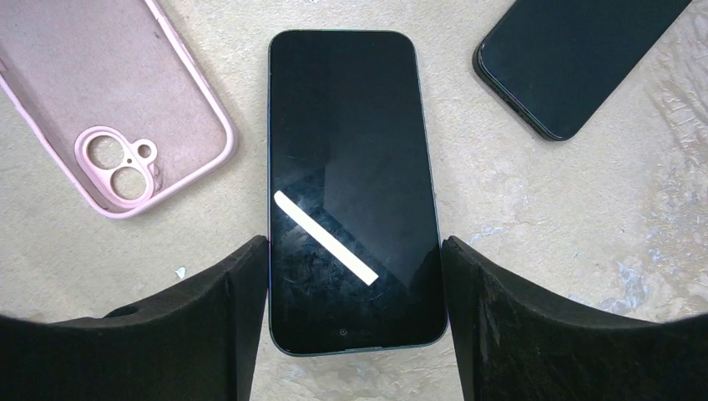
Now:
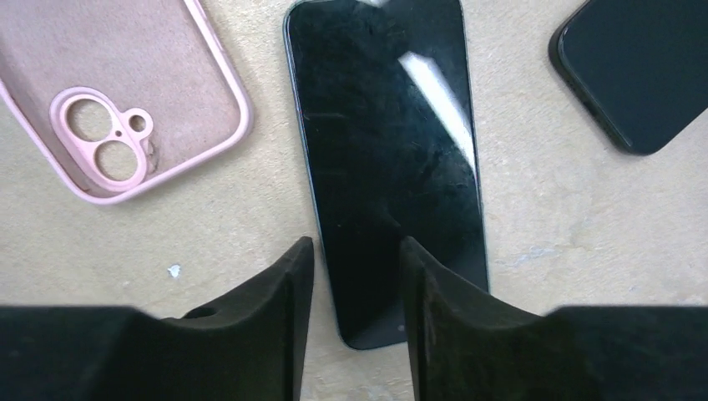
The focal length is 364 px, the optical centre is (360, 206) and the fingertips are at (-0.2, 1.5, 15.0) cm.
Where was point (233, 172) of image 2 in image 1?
[224, 184]
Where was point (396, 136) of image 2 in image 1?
[356, 143]
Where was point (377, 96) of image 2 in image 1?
[337, 112]
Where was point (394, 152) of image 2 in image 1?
[355, 155]
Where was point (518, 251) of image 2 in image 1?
[471, 231]
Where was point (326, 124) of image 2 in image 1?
[296, 138]
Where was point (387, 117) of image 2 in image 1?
[347, 128]
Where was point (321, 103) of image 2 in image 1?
[290, 123]
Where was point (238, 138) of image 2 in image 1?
[225, 156]
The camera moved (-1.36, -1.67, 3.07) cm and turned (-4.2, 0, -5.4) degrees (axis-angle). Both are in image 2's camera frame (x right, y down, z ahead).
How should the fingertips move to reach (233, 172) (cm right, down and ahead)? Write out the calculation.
In image 1: (224, 184)
Lens distortion: small
Without the rotation = (224, 184) rotated by (4.2, 0, 5.4) degrees = (227, 144)
Parallax in y = 144 - 172 = -28 px
Pixels from centre = 144 - 206 = -62 px
Depth = (focal length · move down - pixels from centre · move ahead) / parallax = (364 · (-1.67) - (-62) · 3.07) / (-28) = (-607.88 - (-190.34)) / (-28) = -417.54 / (-28) = 14.9 cm
Right of the camera = (x - centre x) · depth / focal length = (233 - 360) · 14.9 / 364 = -5.2 cm
Down from the camera = (y - centre y) · depth / focal length = (172 - 206) · 14.9 / 364 = -1.4 cm
Offset = (right, down, depth) - fingertips = (-5.2, -1.4, 14.9) - (-0.2, 1.5, 15.0) = (-5.0, -2.9, -0.1) cm
Between the fingers? no
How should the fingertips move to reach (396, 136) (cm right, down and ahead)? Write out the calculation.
In image 1: (356, 143)
Lens distortion: small
Without the rotation = (356, 143) rotated by (4.2, 0, 5.4) degrees = (363, 115)
Parallax in x = 363 - 396 = -33 px
Pixels from centre = 363 - 360 = 3 px
Depth = (focal length · move right - pixels from centre · move ahead) / parallax = (364 · (-1.36) - 3 · 3.07) / (-33) = (-495.04 - 9.21) / (-33) = -504.25 / (-33) = 15.3 cm
Right of the camera = (x - centre x) · depth / focal length = (396 - 360) · 15.3 / 364 = 1.5 cm
Down from the camera = (y - centre y) · depth / focal length = (136 - 206) · 15.3 / 364 = -2.9 cm
Offset = (right, down, depth) - fingertips = (1.5, -2.9, 15.3) - (-0.2, 1.5, 15.0) = (1.7, -4.4, 0.3) cm
Between the fingers? no
